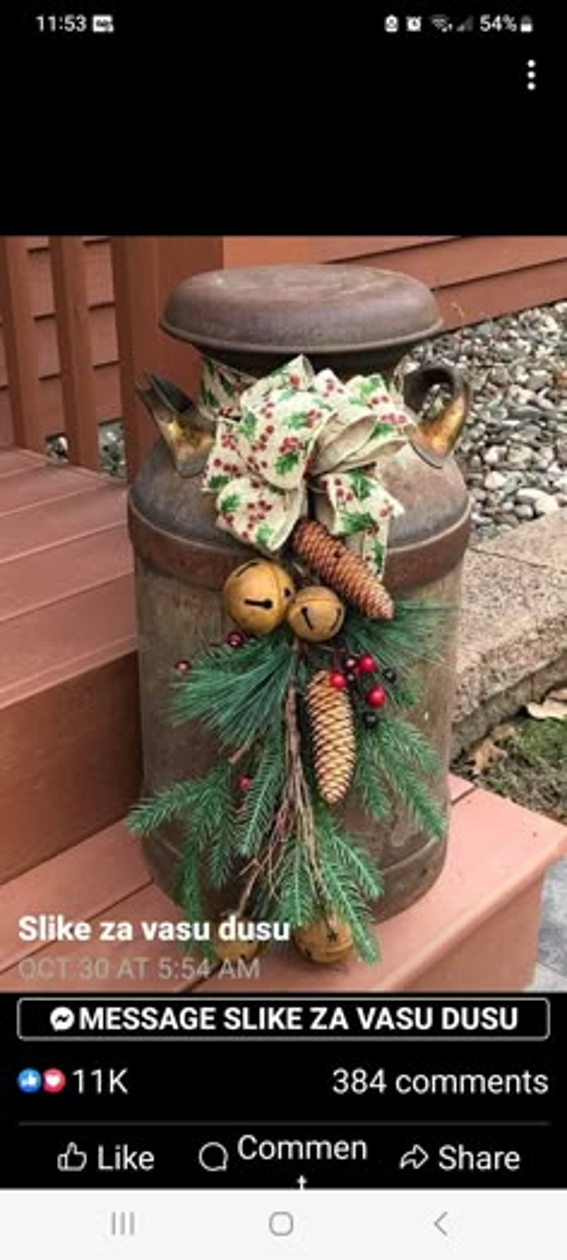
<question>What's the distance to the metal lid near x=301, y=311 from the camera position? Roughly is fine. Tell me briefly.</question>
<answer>1.7 m.</answer>
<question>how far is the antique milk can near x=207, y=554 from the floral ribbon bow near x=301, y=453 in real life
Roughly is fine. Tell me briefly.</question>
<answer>Somewhere around 0.2 m.</answer>
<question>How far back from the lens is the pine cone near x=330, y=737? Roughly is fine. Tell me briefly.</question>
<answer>Estimated at 1.7 m.</answer>
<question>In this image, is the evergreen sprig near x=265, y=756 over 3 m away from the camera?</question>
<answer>No.</answer>
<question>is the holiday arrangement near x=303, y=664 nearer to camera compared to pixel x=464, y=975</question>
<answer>Yes.</answer>
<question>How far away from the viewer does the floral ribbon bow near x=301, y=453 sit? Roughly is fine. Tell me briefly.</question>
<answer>1.6 m, roughly.</answer>
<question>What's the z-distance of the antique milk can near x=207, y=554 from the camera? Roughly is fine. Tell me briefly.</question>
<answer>Depth: 1.8 m.</answer>
